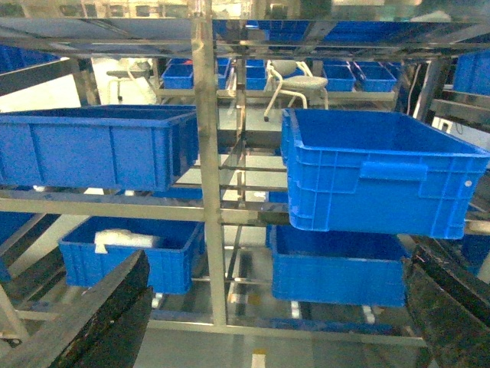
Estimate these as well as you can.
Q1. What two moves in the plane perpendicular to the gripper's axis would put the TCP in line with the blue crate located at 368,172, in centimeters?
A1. right: 18.5 centimeters, down: 16.2 centimeters

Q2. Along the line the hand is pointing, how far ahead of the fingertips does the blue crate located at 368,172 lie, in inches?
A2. 14.8 inches

